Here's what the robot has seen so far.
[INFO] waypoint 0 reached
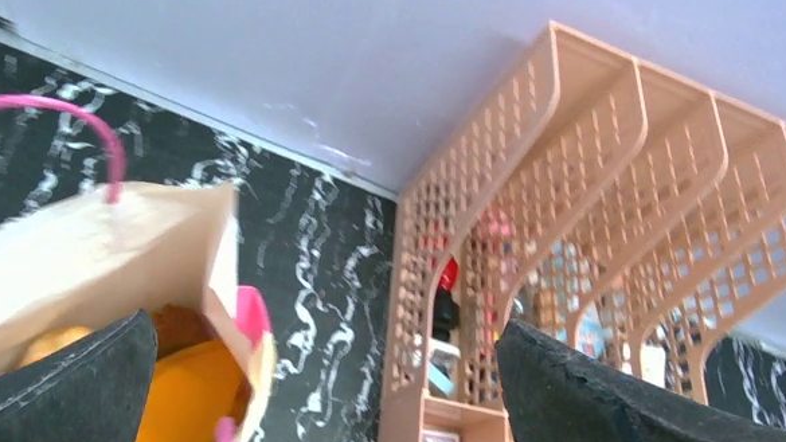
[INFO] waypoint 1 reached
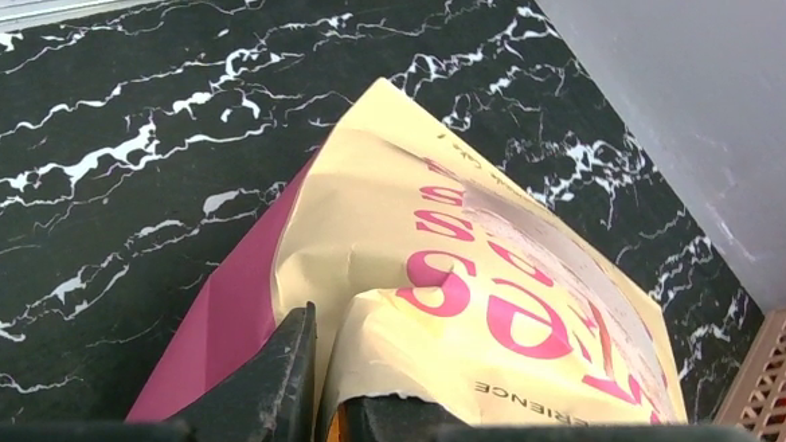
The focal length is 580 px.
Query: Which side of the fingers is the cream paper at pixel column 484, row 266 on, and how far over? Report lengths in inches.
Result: 1.6in to the right
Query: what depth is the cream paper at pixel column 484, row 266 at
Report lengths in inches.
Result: 5.7in
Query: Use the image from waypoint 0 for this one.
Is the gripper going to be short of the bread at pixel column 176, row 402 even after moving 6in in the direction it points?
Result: nope
